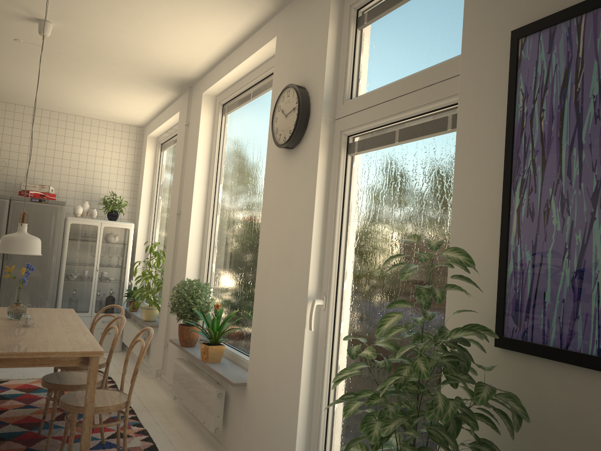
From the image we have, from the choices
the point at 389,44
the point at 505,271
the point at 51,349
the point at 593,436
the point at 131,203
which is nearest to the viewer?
the point at 593,436

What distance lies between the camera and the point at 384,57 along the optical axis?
2.50 metres

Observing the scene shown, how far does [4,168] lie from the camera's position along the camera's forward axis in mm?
6224

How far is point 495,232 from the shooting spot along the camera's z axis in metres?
1.66

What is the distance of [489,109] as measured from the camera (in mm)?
1740

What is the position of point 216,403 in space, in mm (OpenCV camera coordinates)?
(-551, 1191, 3406)

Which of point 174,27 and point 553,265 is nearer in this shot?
point 553,265

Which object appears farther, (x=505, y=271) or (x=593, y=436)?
(x=505, y=271)

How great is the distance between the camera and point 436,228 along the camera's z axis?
6.79 feet

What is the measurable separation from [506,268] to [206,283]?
3.09 metres

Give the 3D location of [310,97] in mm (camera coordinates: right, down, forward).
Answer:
(57, -684, 2874)

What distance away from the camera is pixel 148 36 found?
393cm

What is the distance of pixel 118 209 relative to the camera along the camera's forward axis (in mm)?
6511

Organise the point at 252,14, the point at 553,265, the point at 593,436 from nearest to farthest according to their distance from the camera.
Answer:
the point at 593,436
the point at 553,265
the point at 252,14

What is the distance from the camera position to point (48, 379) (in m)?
3.35

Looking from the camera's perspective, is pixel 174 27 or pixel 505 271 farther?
pixel 174 27

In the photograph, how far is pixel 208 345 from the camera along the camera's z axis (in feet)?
12.2

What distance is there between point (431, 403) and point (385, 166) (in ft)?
4.26

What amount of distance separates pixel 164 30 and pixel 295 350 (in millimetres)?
2526

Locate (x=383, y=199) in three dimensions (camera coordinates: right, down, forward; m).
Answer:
(0.38, -0.10, 2.39)

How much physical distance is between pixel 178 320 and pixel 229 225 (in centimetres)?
87

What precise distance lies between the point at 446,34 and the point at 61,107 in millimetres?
5428

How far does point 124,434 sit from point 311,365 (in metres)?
1.22
